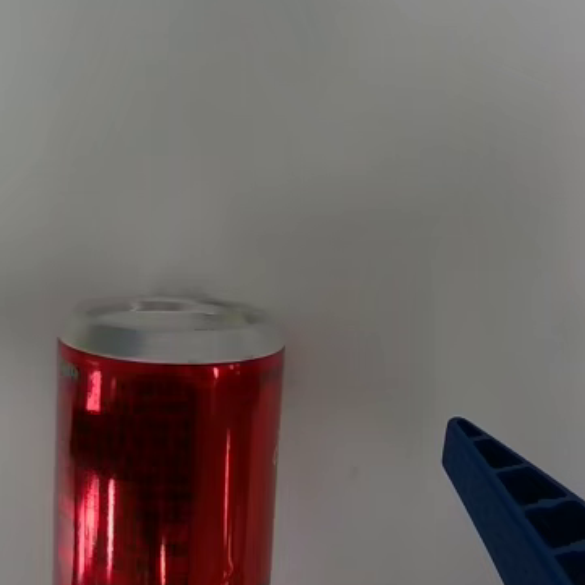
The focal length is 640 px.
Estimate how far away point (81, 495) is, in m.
0.132
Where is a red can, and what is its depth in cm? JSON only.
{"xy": [169, 550], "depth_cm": 12.8}
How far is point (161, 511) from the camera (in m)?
0.128
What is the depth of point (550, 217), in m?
0.162
